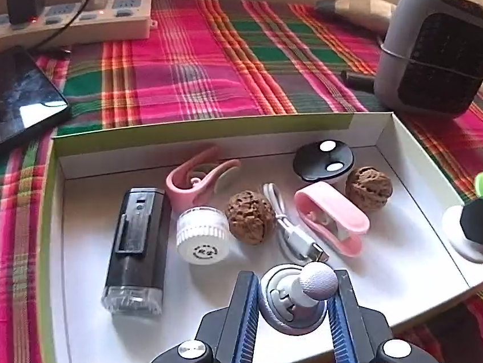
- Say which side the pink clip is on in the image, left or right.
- right
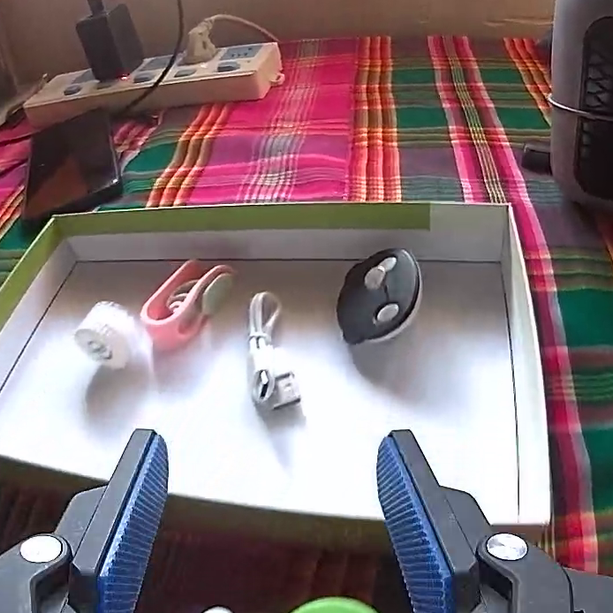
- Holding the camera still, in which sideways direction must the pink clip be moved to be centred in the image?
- right
